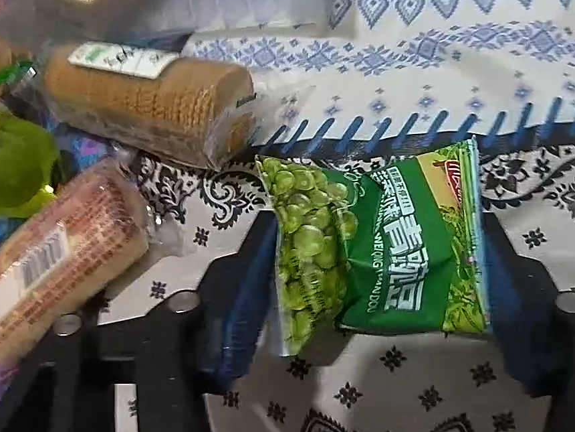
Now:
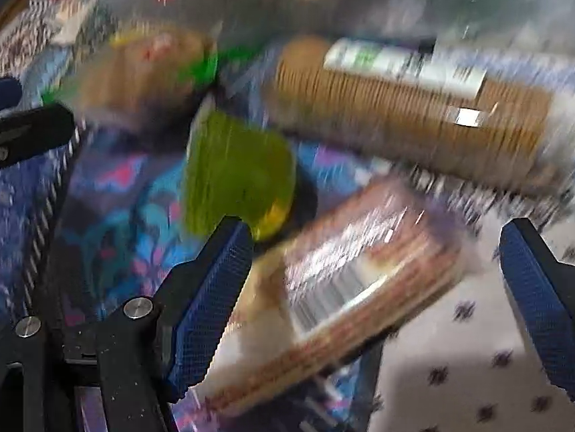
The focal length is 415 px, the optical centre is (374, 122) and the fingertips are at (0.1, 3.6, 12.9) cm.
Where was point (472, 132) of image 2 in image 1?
[154, 115]
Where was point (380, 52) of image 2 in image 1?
[110, 47]
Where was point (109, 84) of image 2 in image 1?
out of view
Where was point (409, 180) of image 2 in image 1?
[137, 168]
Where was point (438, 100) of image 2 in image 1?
[133, 87]
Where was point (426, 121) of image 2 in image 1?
[126, 108]
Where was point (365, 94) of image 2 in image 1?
[92, 88]
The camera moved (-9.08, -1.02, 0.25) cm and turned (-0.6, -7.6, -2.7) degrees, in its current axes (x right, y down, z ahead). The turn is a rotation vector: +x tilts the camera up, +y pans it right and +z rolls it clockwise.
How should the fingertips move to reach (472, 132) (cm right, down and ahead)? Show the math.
Match in image 1: (154, 115)
Lens distortion: too large to triangulate
Depth ≈ 13.5 cm
Right of the camera = (x - centre x) × depth / focal length = (472 - 374) × 13.5 / 415 = 3.2 cm
Down from the camera = (y - centre y) × depth / focal length = (132 - 122) × 13.5 / 415 = 0.3 cm
Offset = (right, down, depth) - fingertips = (3.2, 0.3, 13.5) - (0.1, 3.6, 12.9) = (3.1, -3.3, 0.6) cm
Would the fingertips close on that exact spot? no
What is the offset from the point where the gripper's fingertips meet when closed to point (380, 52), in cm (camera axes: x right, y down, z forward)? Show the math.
Match in image 1: (110, 47)
Lens distortion: too large to triangulate
Depth ≈ 15.3 cm
Right of the camera = (x - centre x) × depth / focal length = (380 - 374) × 15.3 / 415 = 0.2 cm
Down from the camera = (y - centre y) × depth / focal length = (52 - 122) × 15.3 / 415 = -2.6 cm
Offset = (right, down, depth) - fingertips = (0.2, -2.6, 15.3) - (0.1, 3.6, 12.9) = (0.1, -6.2, 2.4) cm
Would the fingertips close on that exact spot? no
